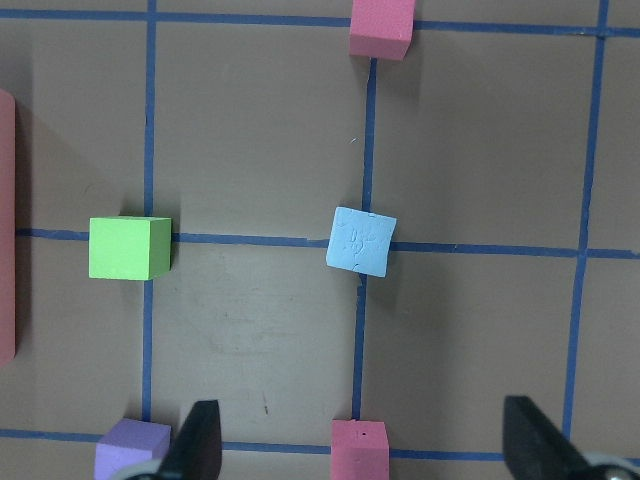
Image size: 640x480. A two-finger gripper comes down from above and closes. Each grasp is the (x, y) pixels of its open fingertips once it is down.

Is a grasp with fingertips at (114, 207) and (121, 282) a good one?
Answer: Yes

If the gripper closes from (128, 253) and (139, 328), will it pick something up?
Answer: No

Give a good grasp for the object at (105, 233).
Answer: [[117, 282], [150, 210]]

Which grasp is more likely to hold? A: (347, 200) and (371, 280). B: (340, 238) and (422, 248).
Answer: A

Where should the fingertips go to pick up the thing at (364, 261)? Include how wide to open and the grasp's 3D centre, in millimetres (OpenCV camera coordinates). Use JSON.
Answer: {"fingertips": [[321, 232], [395, 247]], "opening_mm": 81, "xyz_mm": [36, 1, 491]}

